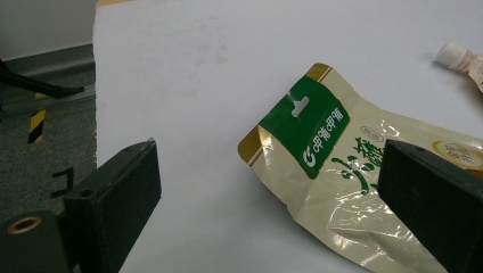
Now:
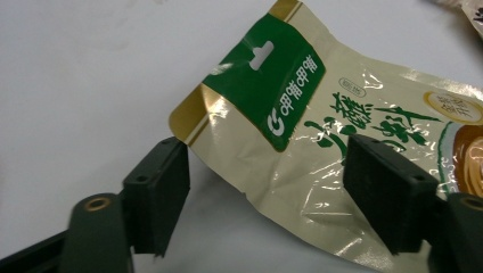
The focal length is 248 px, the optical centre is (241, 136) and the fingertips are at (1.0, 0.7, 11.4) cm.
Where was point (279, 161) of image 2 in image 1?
[311, 186]
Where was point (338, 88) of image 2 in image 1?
[360, 134]
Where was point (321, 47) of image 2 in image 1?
[347, 101]
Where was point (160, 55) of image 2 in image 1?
[220, 101]
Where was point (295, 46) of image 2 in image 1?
[326, 100]
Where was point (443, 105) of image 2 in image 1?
[449, 152]
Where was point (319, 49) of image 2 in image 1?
[345, 103]
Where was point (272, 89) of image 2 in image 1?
[307, 131]
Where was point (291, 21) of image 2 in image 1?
[322, 81]
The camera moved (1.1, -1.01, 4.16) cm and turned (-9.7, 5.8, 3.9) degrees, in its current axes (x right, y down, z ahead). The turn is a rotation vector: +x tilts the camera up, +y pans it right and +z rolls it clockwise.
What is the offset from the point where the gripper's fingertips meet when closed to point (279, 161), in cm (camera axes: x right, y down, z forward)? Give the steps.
In image 1: (311, 186)
Lens distortion: small
With the camera's turn undone = (311, 186) rotated by (9.7, -5.8, -3.9) degrees = (285, 139)
Parallax in y = 139 - 161 = -22 px
Pixels from centre = 139 - 136 = 3 px
Depth = (focal length × move down - pixels from centre × move ahead) / parallax = (248 × (-1.01) - 3 × 4.16) / (-22) = (-250.48 - 12.48) / (-22) = -262.96 / (-22) = 12.0 cm
Right of the camera = (x - centre x) × depth / focal length = (279 - 241) × 12.0 / 248 = 1.8 cm
Down from the camera = (y - centre y) × depth / focal length = (161 - 136) × 12.0 / 248 = 1.2 cm
From the fingertips = (right, down, depth) - fingertips = (1.8, 1.2, 12.0) - (1.0, 0.7, 11.4) = (0.8, 0.5, 0.6) cm
Between the fingers? yes
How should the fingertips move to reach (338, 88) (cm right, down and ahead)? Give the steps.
In image 1: (360, 134)
Lens distortion: small
With the camera's turn undone = (360, 134) rotated by (9.7, -5.8, -3.9) degrees = (330, 85)
Parallax in x = 330 - 338 = -8 px, too small to triangulate
Depth by eye ≈ 14.9 cm
Right of the camera = (x - centre x) × depth / focal length = (338 - 241) × 14.9 / 248 = 5.8 cm
Down from the camera = (y - centre y) × depth / focal length = (88 - 136) × 14.9 / 248 = -2.9 cm
From the fingertips = (right, down, depth) - fingertips = (5.8, -2.9, 14.9) - (1.0, 0.7, 11.4) = (4.8, -3.6, 3.5) cm
Between the fingers? no
